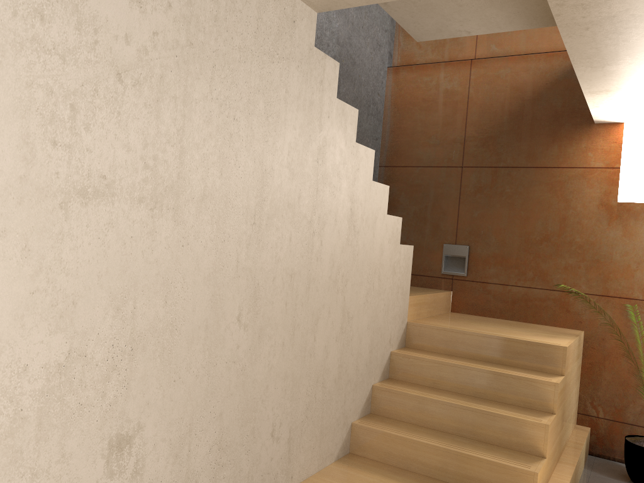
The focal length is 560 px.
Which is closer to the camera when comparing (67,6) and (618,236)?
(67,6)

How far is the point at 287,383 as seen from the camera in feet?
8.77

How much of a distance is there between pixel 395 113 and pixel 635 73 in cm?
232

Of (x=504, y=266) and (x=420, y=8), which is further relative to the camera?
(x=504, y=266)

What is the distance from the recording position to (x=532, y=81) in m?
4.55

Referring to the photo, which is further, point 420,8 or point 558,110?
point 558,110

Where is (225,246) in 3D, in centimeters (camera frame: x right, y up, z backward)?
(-38, -2, -221)

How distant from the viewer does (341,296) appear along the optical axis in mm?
3077

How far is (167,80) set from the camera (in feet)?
6.21

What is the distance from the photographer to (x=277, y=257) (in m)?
2.53

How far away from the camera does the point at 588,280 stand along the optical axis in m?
4.28

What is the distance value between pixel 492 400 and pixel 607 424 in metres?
1.41

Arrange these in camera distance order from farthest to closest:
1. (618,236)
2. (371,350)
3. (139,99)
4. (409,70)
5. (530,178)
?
(409,70) > (530,178) > (618,236) > (371,350) > (139,99)

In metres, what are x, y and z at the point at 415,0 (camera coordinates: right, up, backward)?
(0.52, 1.35, -3.12)

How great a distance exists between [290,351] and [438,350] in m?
1.51

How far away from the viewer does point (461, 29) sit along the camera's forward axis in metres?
3.46

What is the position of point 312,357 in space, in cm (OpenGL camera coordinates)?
(-5, -60, -286)

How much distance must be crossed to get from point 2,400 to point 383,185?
243cm

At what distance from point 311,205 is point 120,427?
135 centimetres

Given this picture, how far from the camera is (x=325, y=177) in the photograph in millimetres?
2836

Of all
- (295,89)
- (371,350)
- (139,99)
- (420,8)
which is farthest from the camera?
(371,350)

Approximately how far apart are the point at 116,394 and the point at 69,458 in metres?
0.22

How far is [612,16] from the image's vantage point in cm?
242
